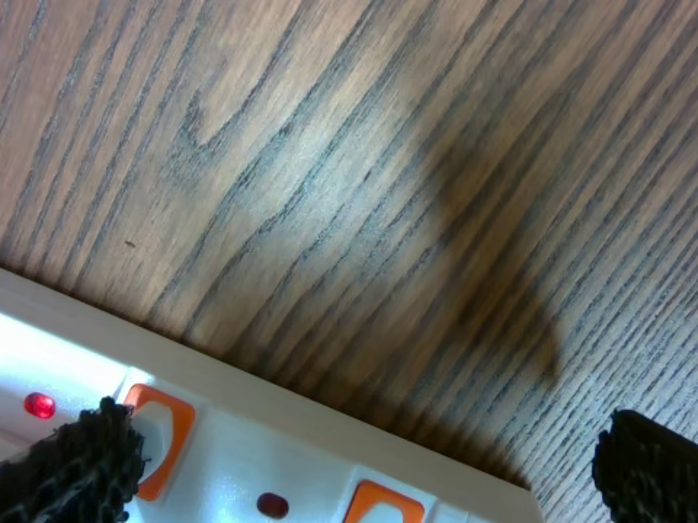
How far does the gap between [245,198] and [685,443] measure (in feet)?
0.33

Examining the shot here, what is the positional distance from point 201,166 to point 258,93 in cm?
2.2

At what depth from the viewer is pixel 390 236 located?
11.1 cm

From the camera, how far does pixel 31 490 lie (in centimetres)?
6.8

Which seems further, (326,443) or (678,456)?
(326,443)

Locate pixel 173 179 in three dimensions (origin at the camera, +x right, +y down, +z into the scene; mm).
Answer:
(-42, -20, 117)

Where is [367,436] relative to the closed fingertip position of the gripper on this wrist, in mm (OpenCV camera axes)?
(-2, 8, 18)

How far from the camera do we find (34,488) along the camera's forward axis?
0.07 meters

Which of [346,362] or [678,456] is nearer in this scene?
[678,456]

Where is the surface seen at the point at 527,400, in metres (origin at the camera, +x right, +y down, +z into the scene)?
(0.044, 0.034, 0.114)

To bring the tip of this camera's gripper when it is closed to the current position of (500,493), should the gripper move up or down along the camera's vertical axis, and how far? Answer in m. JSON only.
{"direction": "down", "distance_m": 0.021}

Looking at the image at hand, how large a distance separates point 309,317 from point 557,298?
0.06 m

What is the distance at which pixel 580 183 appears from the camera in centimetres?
10.2

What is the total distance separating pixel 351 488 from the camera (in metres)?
0.10

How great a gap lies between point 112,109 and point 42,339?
0.06 metres

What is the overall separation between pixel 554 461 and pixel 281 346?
0.07 meters

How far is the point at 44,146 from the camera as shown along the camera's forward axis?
12.1 cm

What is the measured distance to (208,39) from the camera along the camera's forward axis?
10.9 centimetres

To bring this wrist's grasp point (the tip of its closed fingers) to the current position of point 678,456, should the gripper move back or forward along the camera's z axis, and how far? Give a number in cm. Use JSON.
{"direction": "back", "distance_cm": 2.4}

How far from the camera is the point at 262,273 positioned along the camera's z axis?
0.387 feet

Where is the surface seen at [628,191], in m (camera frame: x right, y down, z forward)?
(0.063, -0.016, 0.101)

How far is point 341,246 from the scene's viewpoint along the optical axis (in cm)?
11.4

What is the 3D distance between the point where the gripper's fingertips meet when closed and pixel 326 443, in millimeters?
17
